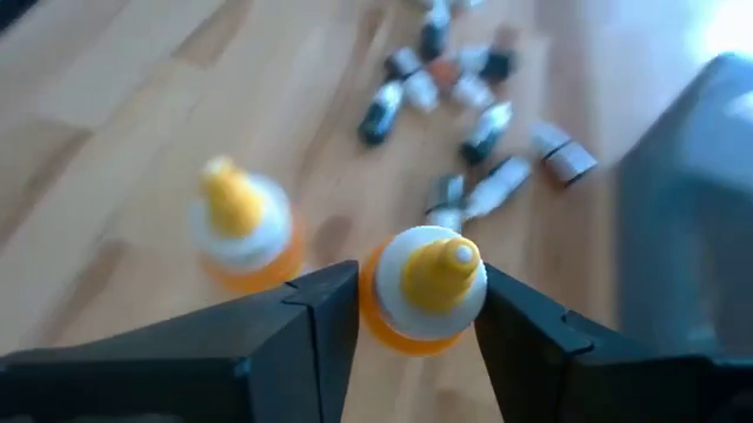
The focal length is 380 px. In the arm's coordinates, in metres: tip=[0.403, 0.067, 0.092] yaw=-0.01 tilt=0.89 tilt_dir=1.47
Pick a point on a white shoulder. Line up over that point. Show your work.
White shoulder: pixel (402, 303)
Where the gripper would land: (420, 276)
Error right in the picture ≈ -0.007 m
Error up in the picture ≈ -0.013 m
Picture right, in the arm's axes = (cos(yaw), sin(yaw)) = (cos(-0.01), sin(-0.01)) = (1.000, -0.010)
Picture up, in the arm's axes = (-sin(yaw), cos(yaw)) = (0.010, 1.000)
Move = error right * picture right + error up * picture up = -0.007 * (1.000, -0.010) + (-0.013) * (0.010, 1.000) = (-0.007, -0.013) m
New position = tip + move = (0.403, 0.067) + (-0.007, -0.013) = (0.396, 0.054) m
Distance to move = sqrt((-0.007)^2 + (-0.013)^2) = 0.015 m
Lined up before the move (within 0.02 m)? 0.015 < 0.02, so yes
